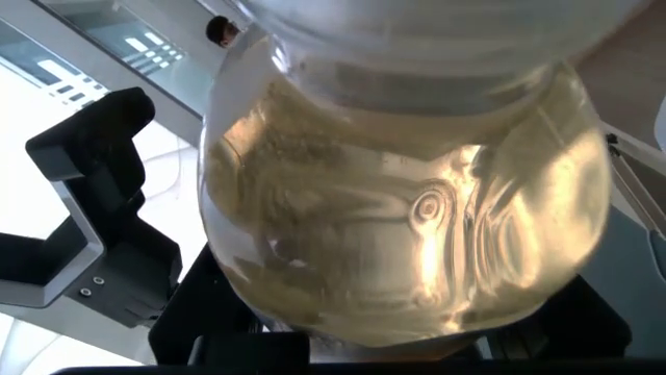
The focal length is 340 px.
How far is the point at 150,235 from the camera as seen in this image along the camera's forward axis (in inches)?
10.37

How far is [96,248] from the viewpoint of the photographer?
0.755 feet

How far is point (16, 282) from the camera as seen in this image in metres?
0.238

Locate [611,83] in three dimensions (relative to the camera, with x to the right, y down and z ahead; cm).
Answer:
(51.6, -18.4, 61.8)

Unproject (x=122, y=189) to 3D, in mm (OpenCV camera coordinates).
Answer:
(-142, 4, 226)

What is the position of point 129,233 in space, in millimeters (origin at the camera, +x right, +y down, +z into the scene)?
(-150, 37, 248)

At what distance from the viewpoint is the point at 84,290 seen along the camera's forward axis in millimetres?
250

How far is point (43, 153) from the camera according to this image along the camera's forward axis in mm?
173

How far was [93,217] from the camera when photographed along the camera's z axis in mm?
215

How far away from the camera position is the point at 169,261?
0.270 metres

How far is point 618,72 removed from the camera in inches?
24.47

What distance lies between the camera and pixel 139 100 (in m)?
0.247
